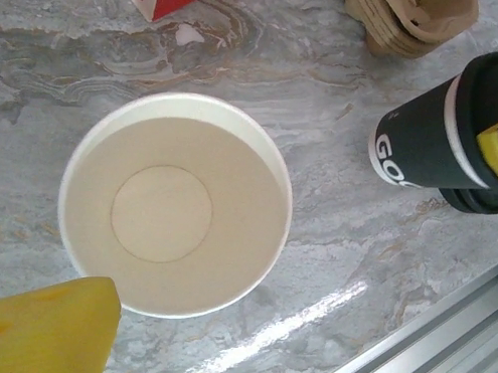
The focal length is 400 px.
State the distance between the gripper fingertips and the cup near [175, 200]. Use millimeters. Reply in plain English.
Straight-line range from the fingertips to the cup near [175, 200]: 189 millimetres.
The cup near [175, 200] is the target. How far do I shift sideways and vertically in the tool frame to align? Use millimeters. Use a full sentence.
Aligning the claw with the cup near [175, 200] in the gripper's frame takes 91 millimetres left and 70 millimetres down.
